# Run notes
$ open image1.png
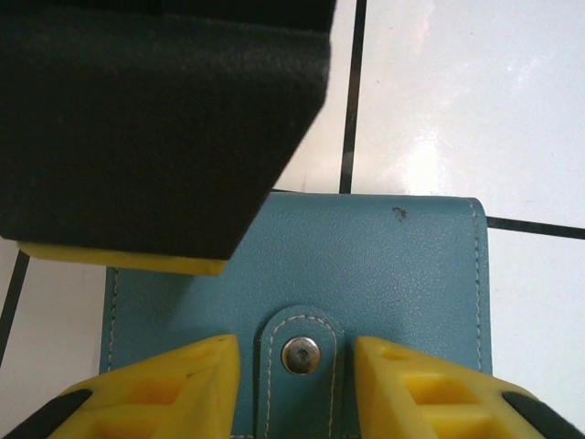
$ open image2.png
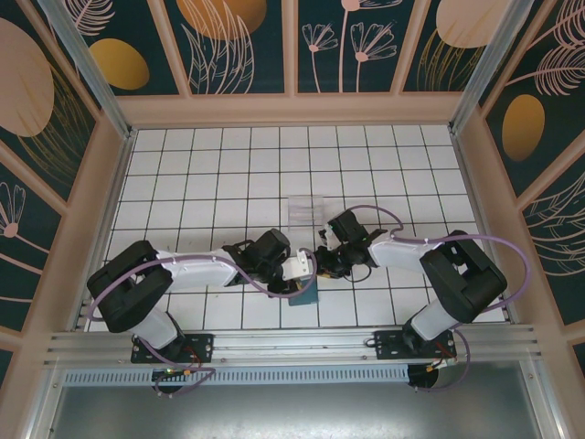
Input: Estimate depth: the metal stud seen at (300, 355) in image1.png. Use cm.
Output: 9.3
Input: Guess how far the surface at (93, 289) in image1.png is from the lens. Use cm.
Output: 11.3
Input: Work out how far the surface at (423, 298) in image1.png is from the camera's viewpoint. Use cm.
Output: 9.8
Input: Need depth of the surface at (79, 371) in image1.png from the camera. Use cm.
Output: 10.8
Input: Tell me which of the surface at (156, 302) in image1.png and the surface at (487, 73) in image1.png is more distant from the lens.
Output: surface at (487, 73) in image1.png
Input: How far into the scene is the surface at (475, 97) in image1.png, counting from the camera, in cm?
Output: 13.4
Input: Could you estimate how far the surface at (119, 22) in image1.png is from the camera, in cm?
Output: 3.7
